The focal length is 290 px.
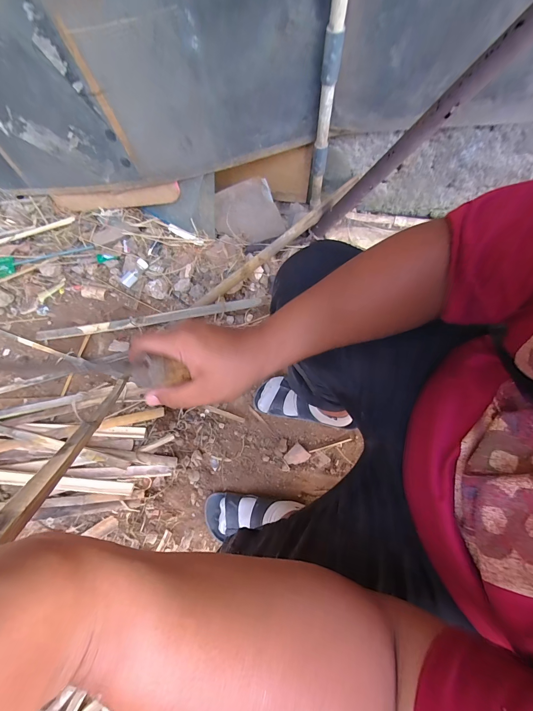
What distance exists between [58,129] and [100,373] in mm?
620

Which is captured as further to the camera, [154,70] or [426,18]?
[154,70]

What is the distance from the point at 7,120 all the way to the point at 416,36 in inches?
37.72

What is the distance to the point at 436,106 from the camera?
52.1 cm

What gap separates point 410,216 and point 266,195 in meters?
0.431

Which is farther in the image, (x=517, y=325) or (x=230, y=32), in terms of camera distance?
(x=230, y=32)

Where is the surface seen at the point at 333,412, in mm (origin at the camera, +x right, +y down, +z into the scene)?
(150, 127, 652)

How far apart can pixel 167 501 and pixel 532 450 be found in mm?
702

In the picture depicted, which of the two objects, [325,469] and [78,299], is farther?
[78,299]

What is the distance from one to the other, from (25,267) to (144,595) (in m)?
1.057

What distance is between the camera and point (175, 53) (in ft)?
1.881

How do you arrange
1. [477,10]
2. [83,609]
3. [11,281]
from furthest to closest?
[11,281]
[477,10]
[83,609]

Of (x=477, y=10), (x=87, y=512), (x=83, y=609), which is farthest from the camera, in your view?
(x=87, y=512)

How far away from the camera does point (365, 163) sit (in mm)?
779

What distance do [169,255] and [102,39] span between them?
0.451m

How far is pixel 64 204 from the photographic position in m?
0.944

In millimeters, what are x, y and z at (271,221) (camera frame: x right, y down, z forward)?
(16, -399, 876)

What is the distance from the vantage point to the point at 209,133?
0.694 metres

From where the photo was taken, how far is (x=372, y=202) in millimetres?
864

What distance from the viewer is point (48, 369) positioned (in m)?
0.828

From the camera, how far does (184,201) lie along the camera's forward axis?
2.791 feet

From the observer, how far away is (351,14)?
50.5 cm

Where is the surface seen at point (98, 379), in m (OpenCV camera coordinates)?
(-0.460, 0.065, 0.800)
